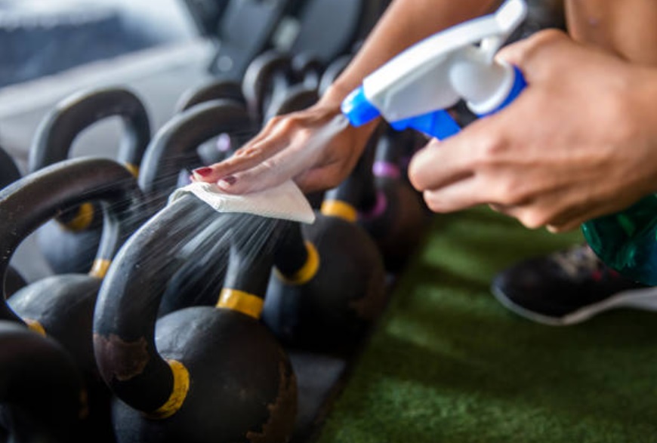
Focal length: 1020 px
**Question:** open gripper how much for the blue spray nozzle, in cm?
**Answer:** 2.4 cm

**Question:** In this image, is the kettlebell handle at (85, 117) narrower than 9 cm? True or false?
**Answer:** false

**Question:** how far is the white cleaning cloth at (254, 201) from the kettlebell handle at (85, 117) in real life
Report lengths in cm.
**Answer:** 37.9 cm

